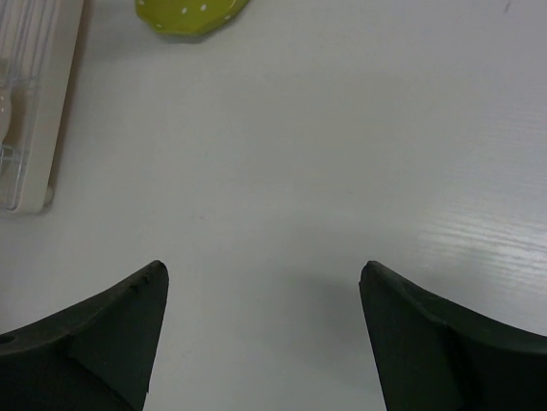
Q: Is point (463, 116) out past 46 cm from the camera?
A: No.
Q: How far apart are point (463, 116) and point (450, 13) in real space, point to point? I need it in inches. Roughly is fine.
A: 4 in.
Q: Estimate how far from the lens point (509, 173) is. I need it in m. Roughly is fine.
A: 0.28 m.
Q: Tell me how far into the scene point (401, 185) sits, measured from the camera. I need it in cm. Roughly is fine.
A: 31 cm.
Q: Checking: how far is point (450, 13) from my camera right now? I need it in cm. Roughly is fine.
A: 31 cm.
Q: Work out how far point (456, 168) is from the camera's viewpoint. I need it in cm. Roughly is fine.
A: 29 cm.
